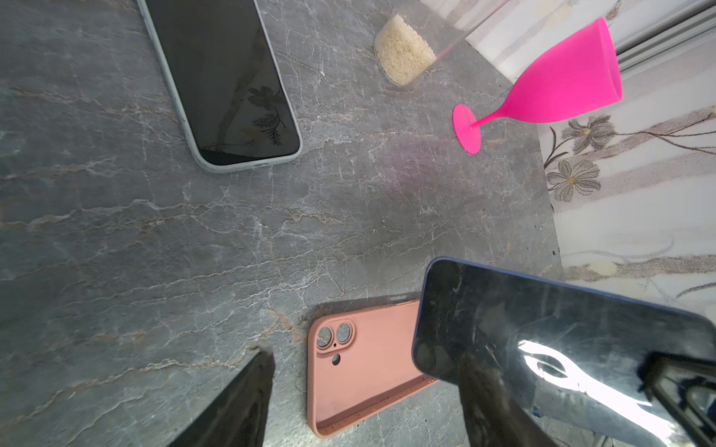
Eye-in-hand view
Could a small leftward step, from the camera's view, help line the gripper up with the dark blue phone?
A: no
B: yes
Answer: A
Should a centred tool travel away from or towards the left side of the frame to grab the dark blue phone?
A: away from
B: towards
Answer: A
